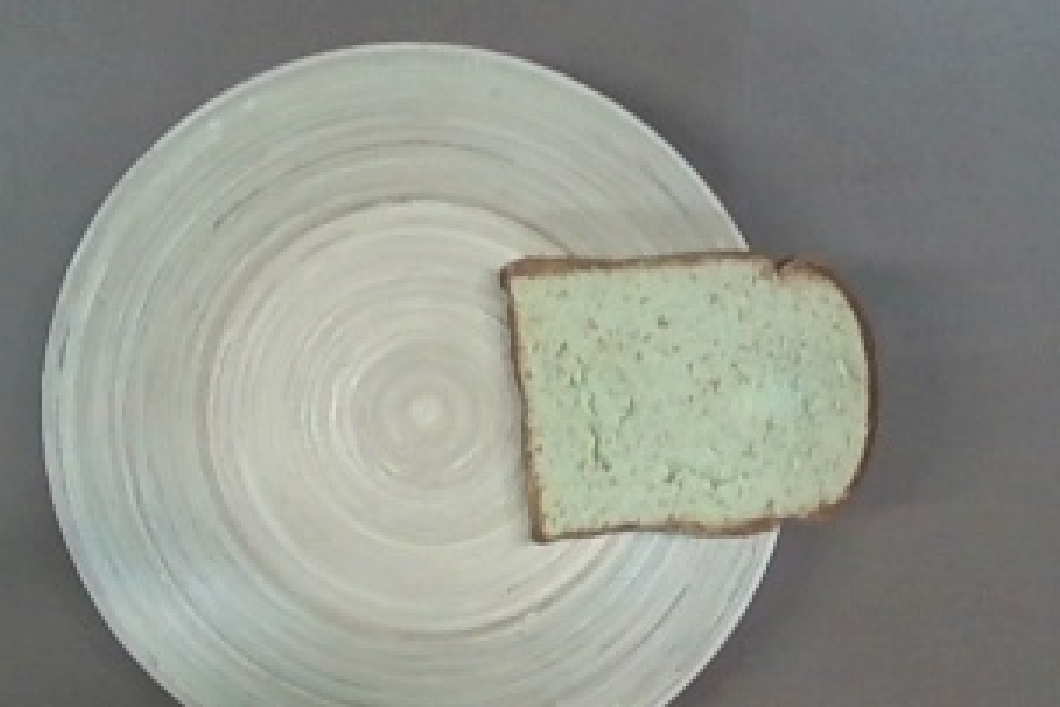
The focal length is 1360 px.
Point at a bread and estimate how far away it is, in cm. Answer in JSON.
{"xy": [697, 390], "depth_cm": 52.6}
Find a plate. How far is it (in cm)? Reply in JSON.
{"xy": [278, 383], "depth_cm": 56.9}
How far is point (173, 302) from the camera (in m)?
0.551
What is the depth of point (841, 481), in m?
0.516
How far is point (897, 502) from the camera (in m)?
0.586
